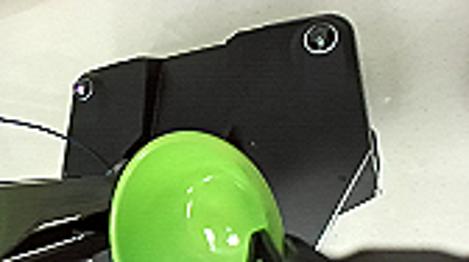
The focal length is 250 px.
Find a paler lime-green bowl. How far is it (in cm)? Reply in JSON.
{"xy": [194, 202], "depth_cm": 18.6}
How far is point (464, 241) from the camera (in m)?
0.555
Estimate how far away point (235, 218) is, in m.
0.172
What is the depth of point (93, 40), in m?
1.003
